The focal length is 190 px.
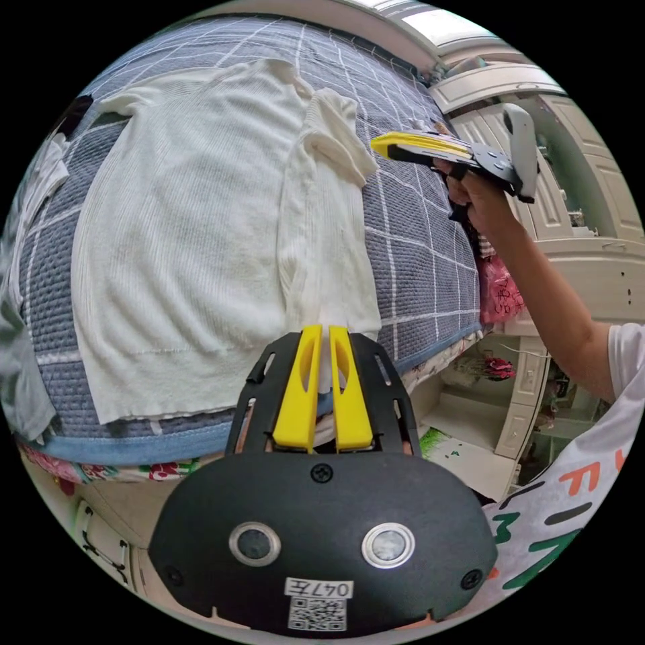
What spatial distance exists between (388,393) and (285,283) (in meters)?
0.142

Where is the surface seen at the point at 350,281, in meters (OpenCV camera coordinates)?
(0.029, -0.053, 0.217)

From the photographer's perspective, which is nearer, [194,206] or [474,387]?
[194,206]

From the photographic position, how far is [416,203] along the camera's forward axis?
0.343 metres

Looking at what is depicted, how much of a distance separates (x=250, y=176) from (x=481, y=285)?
0.833m

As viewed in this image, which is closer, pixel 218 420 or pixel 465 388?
pixel 218 420

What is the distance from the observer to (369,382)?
82 mm

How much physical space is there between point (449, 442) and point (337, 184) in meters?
1.548

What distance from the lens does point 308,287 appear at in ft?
0.610

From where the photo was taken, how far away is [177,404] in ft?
0.418

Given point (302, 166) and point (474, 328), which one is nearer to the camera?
point (302, 166)

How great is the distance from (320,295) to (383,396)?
0.451 ft

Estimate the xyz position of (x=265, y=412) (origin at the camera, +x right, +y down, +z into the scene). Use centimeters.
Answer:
(-2.4, 3.4, 6.9)

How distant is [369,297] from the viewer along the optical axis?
228 millimetres

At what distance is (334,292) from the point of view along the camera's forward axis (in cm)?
20.7

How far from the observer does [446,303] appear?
1.412 ft

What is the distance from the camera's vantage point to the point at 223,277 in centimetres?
15.0

